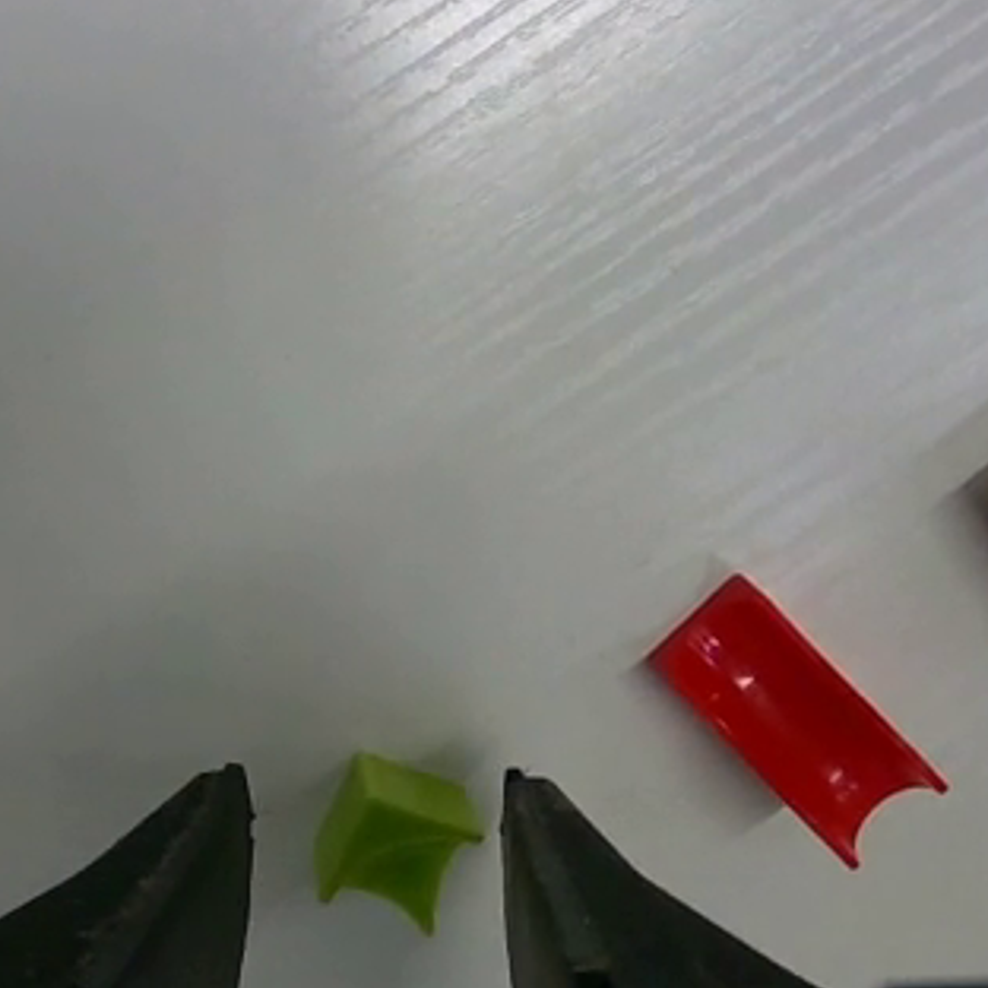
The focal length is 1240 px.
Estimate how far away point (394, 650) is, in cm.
15.4
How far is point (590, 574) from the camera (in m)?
0.154
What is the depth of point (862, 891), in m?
0.177
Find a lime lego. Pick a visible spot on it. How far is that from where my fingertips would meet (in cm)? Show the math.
Where the fingertips would meet: at (370, 801), depth ≈ 14.9 cm
Lime lego: at (397, 837), depth ≈ 15.2 cm
Ahead = object depth - fingertip depth = 15.2 - 14.9 = 0.3 cm
Right of the fingertips ≈ 0.3 cm
Down from the fingertips ≈ 0.5 cm
Distance = √(ahead² + right² + down²) = √(0.3² + 0.3² + 0.5²) = 0.7 cm
